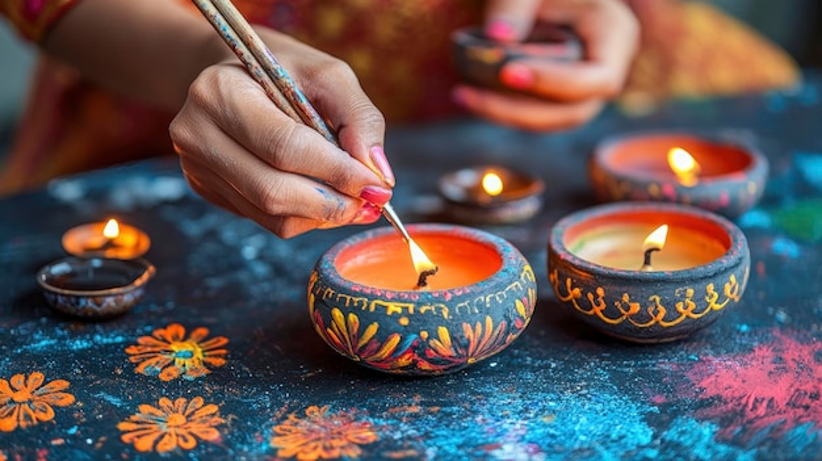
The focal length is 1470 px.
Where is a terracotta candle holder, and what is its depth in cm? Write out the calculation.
Position in the image: (428, 314)
Edges: (310, 304), (533, 293)
Apparent span = √((533 − 310)² + (304 − 293)²) = 223 px
Actual span ≈ 9.4 cm
Depth = focal length × actual span ÷ apparent span = 1470 × 9.4 ÷ 223 = 62.0 cm
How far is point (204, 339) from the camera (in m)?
0.675
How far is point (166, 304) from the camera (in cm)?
71.0
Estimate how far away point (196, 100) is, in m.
0.652
